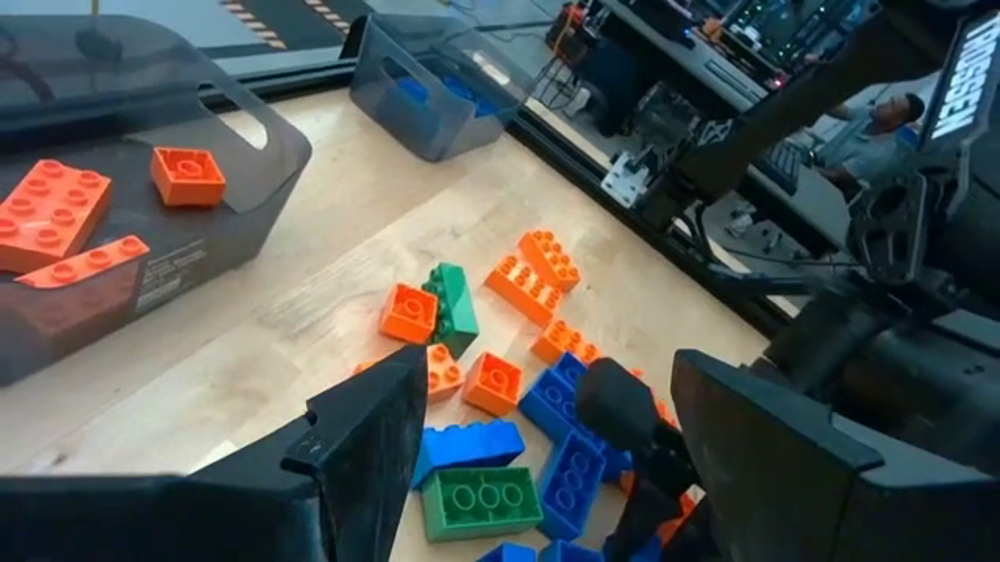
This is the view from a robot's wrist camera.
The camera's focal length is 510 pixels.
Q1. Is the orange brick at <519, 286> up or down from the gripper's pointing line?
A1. down

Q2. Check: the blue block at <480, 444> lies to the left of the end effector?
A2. Yes

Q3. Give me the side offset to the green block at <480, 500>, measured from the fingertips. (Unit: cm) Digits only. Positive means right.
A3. -2.4

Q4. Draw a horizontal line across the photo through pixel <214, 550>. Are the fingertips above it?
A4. Yes

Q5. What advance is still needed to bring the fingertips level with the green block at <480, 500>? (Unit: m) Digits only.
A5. 0.126

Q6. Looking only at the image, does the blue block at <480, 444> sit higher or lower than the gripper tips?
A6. Lower

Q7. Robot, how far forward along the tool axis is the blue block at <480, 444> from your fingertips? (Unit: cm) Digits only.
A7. 14.6

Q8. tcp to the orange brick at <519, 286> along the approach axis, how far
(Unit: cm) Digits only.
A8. 31.2

